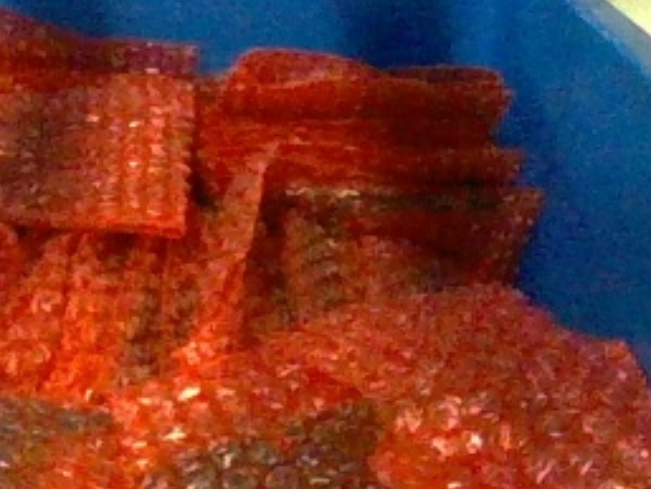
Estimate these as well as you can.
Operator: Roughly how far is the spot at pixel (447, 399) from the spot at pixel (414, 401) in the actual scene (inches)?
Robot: Approx. 0.4 in
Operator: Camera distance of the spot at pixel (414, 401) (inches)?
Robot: Approx. 11.3 in
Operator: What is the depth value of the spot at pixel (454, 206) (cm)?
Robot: Approx. 47.3 cm
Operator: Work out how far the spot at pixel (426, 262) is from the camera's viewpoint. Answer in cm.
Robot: Approx. 45.0 cm
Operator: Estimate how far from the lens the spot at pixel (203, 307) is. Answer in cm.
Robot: Approx. 34.6 cm
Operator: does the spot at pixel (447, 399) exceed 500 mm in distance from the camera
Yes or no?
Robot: No
